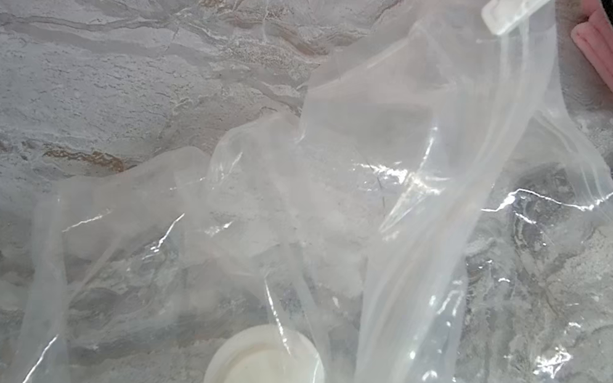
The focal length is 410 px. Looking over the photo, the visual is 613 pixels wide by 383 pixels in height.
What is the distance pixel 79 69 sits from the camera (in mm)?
331

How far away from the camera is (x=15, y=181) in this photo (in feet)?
0.944

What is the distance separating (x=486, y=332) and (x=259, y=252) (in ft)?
0.554

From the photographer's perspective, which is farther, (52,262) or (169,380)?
(52,262)

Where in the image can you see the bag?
(416, 191)

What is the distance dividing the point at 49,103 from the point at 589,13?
0.534 meters

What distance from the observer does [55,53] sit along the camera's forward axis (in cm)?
33.4

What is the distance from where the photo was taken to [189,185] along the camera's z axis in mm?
302

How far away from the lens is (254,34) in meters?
0.374

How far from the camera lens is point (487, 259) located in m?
0.310

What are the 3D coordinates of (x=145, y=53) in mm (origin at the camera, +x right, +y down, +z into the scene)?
(-126, -103, 347)

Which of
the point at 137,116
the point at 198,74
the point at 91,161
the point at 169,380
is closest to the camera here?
the point at 169,380

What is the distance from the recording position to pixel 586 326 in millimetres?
297

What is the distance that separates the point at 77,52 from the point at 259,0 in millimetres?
156

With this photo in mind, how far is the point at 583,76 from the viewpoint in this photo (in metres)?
0.425

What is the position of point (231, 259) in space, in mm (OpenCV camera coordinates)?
(-48, 42, 283)

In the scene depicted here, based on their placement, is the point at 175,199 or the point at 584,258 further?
the point at 584,258

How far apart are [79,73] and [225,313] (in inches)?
7.98
